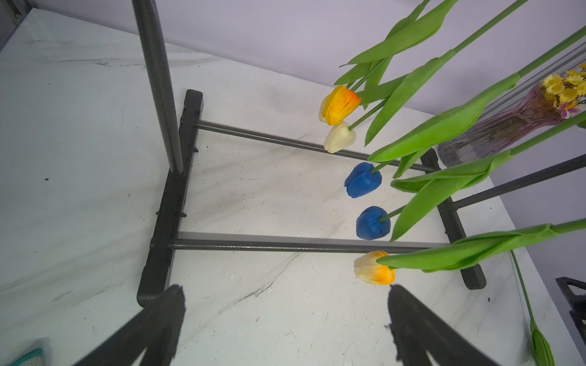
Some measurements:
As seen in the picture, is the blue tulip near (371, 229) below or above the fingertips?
above
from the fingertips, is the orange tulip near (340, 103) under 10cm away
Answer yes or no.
no
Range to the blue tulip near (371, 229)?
24.6cm
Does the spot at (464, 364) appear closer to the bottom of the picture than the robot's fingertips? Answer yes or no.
yes
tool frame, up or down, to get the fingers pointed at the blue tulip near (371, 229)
down
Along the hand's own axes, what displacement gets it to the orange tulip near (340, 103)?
right 6.2cm, up 5.4cm, forward 19.2cm
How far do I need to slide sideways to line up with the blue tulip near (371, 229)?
right 10.0cm
